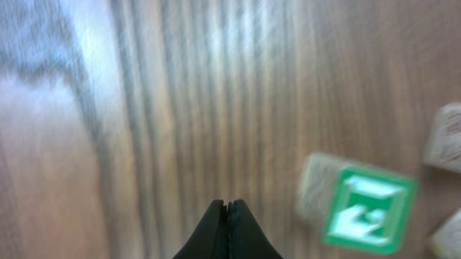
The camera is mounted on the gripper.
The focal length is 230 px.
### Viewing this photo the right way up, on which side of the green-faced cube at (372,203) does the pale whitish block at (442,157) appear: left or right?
Right.

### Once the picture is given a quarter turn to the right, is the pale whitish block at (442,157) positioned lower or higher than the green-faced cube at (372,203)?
Lower.

